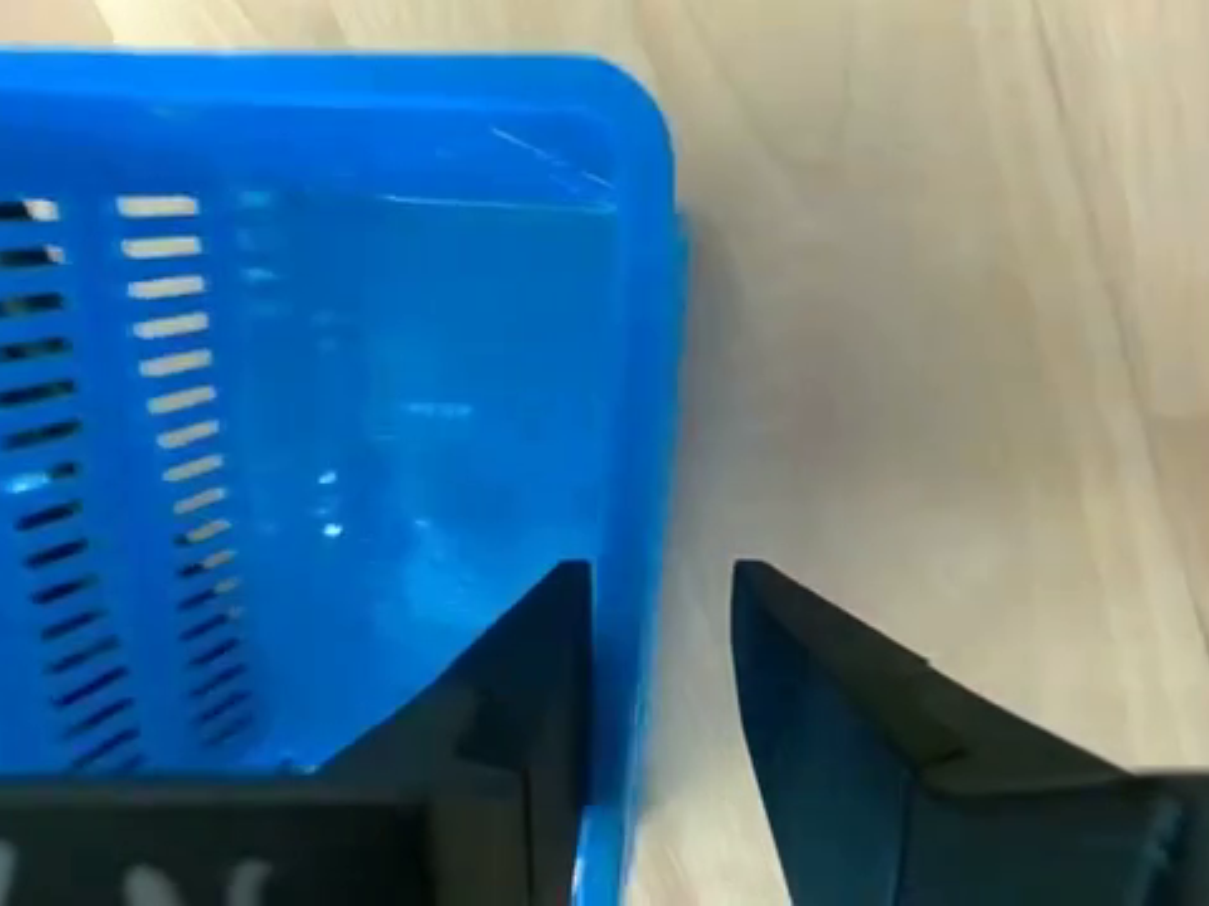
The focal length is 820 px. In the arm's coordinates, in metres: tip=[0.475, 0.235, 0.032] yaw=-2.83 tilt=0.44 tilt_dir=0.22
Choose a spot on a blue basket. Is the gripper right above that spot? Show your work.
Blue basket: at (263, 293)
Going straight down, the gripper lands at: (737, 511)
Gap right in the picture ≈ -0.090 m
Gap up in the picture ≈ 0.032 m
Picture right, in the arm's axes = (cos(yaw), sin(yaw)) = (cos(-2.83), sin(-2.83)) = (-0.952, -0.307)
Picture up, in the arm's axes = (-sin(yaw), cos(yaw)) = (0.307, -0.952)
Move = gap right × picture right + gap up × picture up = -0.090 × (-0.952, -0.307) + 0.032 × (0.307, -0.952) = (0.096, -0.003) m
New position = tip + move = (0.475, 0.235) + (0.096, -0.003) = (0.571, 0.232) m
Length of the move = √(0.096² + (-0.003)²) = 0.096 m
Lined up (within 0.02 m)? 0.096 ≥ 0.02, so no
